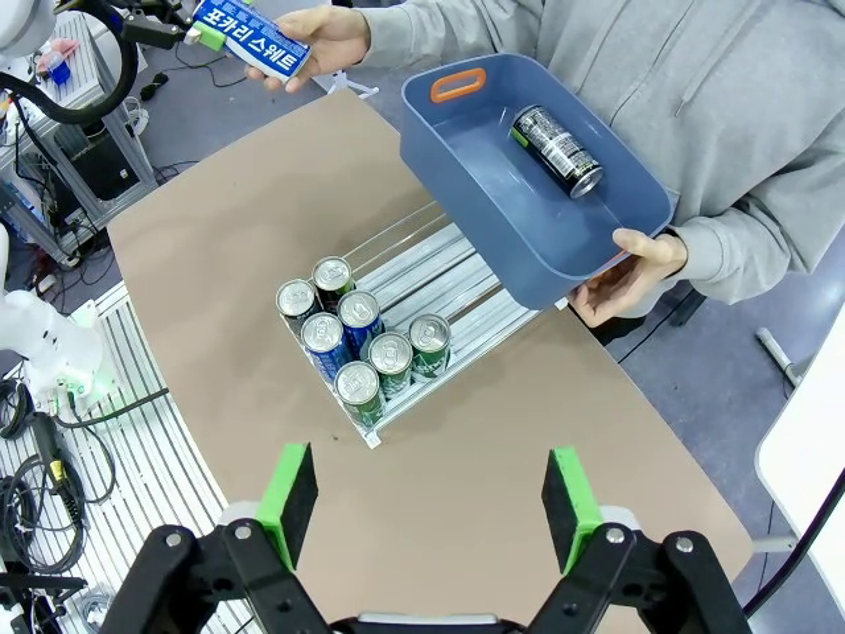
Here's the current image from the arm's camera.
For a two-finger grasp, how wide is the green beverage can located at (391, 353) (centimetres)? Answer in JSON.
=> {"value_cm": 4.5}
Where along the depth axis is the green beverage can located at (391, 353), counting from the camera (centimetres)? Answer in JSON.
=> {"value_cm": 55.5}
I'm wondering how far the green beverage can located at (391, 353) is from the blue bin located at (465, 98). Give it in centimetres. Answer in JSON.
=> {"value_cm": 32.2}
